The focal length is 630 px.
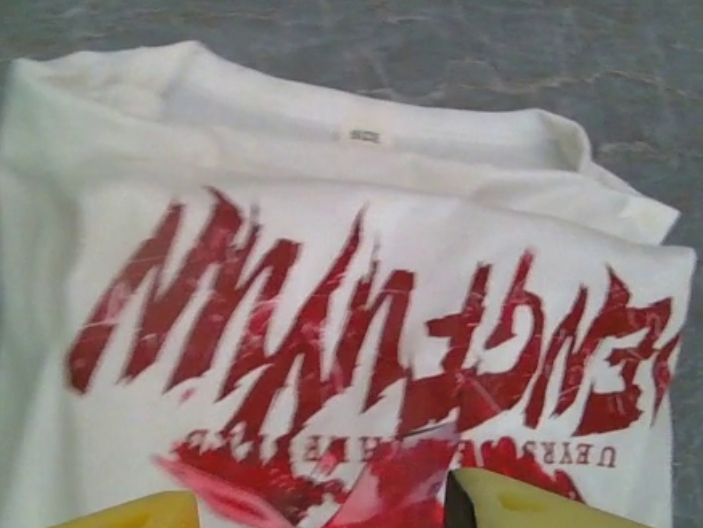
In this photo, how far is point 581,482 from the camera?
9.30 inches

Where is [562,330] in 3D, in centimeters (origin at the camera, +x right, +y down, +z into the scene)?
(7.6, 2.4, 23.2)

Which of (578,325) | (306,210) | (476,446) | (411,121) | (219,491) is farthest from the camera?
(411,121)

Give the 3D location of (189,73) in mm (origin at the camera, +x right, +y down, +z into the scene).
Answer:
(-62, -72, 238)

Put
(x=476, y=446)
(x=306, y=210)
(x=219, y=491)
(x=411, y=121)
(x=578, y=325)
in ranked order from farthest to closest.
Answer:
(x=411, y=121), (x=578, y=325), (x=476, y=446), (x=306, y=210), (x=219, y=491)

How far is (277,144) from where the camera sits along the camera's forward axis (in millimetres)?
248

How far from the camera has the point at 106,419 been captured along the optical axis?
0.157 metres

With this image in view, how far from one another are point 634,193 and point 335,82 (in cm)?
15.4

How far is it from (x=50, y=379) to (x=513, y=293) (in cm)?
15.2

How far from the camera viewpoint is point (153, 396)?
163mm

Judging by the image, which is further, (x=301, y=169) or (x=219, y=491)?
(x=301, y=169)

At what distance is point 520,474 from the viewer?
0.222 m

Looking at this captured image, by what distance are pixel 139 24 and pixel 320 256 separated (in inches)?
4.71

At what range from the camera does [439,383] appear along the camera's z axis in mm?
209

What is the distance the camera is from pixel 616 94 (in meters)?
0.336

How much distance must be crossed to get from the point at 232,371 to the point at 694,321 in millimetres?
259

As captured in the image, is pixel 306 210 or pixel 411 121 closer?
pixel 306 210

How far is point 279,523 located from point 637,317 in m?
0.155

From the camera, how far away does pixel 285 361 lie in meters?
0.183

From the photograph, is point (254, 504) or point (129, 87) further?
point (129, 87)

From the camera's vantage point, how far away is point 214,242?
0.568 ft

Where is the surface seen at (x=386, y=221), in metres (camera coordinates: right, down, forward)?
(0.012, -0.014, 0.213)

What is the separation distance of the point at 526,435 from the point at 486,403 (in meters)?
0.021
